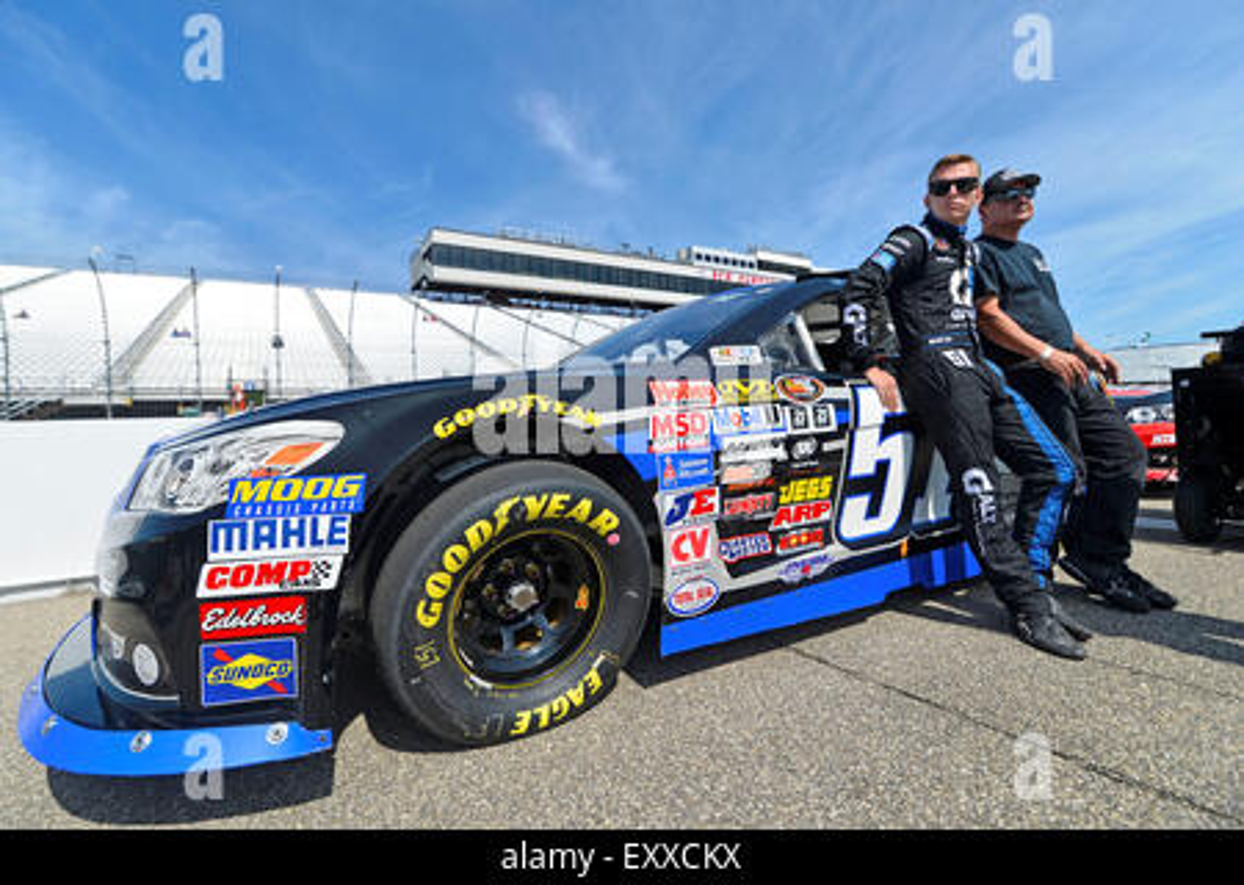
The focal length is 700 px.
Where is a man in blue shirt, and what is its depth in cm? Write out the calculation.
Position in the image: (1060, 391)
Opposite edges: (988, 181), (1137, 607)
Apparent span = √((1137 − 988)² + (607 − 181)²) = 451 px
Physical span ≈ 178.4 cm
Depth = focal length × physical span ÷ apparent span = 700 × 178.4 ÷ 451 = 276.9 cm
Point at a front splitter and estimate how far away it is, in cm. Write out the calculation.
Position in the image: (136, 748)
Opposite edges: (20, 706), (330, 748)
Apparent span = √((330 − 20)² + (748 − 706)²) = 313 px
Physical span ≈ 70.9 cm
Depth = focal length × physical span ÷ apparent span = 700 × 70.9 ÷ 313 = 158.6 cm
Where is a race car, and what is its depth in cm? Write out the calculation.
Position in the image: (493, 540)
Opposite edges: (29, 690), (916, 424)
Apparent span = √((916 − 29)² + (690 − 424)²) = 926 px
Physical span ≈ 244.9 cm
Depth = focal length × physical span ÷ apparent span = 700 × 244.9 ÷ 926 = 185.1 cm
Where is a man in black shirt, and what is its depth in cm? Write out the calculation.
Position in the image: (966, 399)
Opposite edges: (905, 228), (1054, 654)
Apparent span = √((1054 − 905)² + (654 − 228)²) = 451 px
Physical span ≈ 162.4 cm
Depth = focal length × physical span ÷ apparent span = 700 × 162.4 ÷ 451 = 252.1 cm
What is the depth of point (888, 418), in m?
2.44
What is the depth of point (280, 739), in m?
1.61
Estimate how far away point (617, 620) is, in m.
1.99
